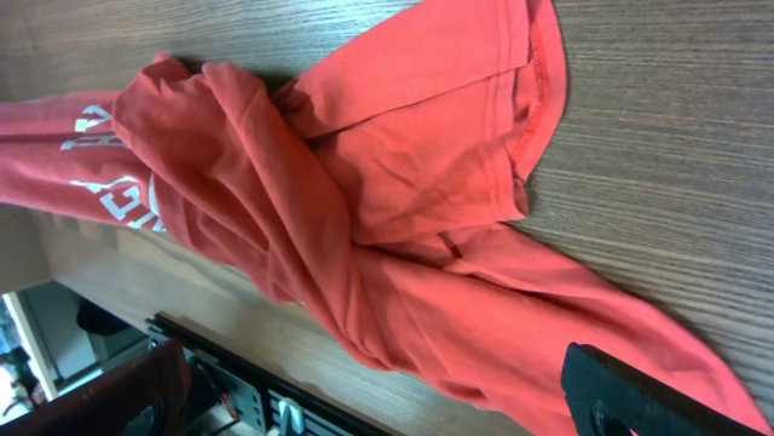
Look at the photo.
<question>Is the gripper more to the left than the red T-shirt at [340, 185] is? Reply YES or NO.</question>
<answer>NO</answer>
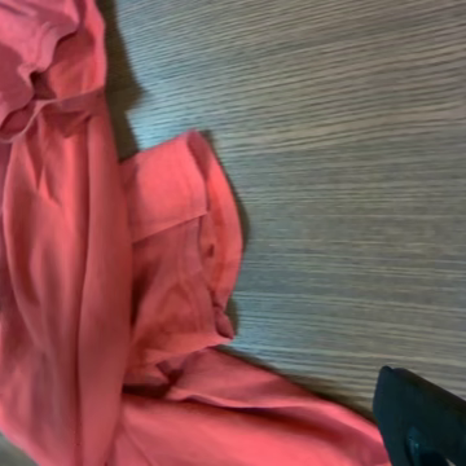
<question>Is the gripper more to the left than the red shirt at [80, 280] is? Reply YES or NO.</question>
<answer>NO</answer>
